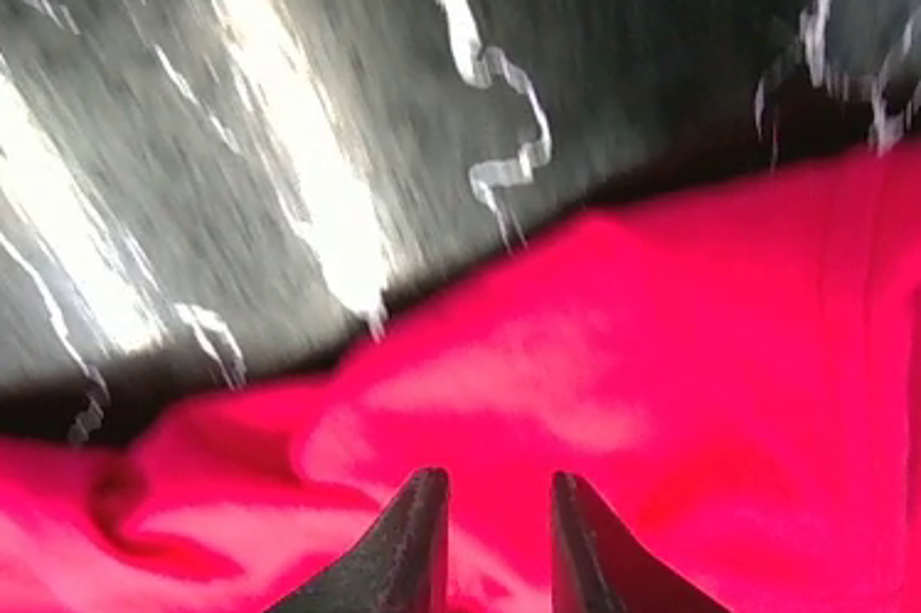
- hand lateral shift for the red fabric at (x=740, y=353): 4.3 cm to the right
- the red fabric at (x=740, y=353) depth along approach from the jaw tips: 3.1 cm
